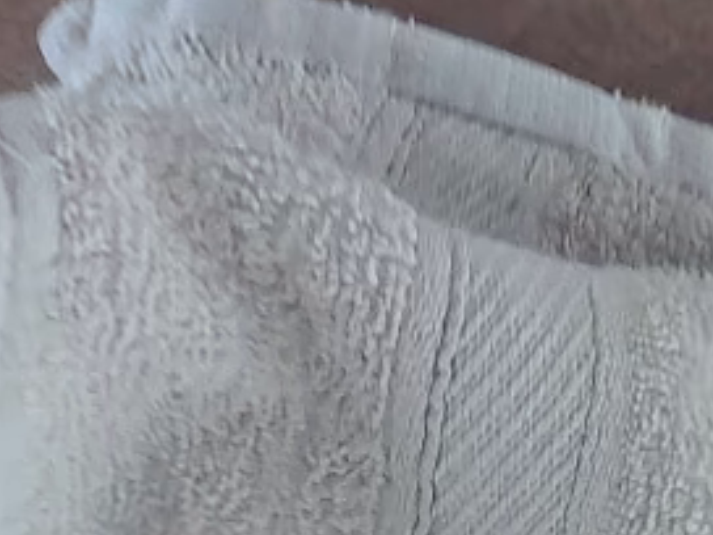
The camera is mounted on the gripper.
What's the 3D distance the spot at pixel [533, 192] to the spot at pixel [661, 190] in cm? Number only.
1.8
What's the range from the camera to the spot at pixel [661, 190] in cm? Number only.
18.6
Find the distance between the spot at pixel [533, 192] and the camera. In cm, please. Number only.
18.3
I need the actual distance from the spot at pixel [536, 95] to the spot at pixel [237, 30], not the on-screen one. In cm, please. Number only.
3.9
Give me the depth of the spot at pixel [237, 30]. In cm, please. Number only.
17.5
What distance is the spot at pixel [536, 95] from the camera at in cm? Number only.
18.3
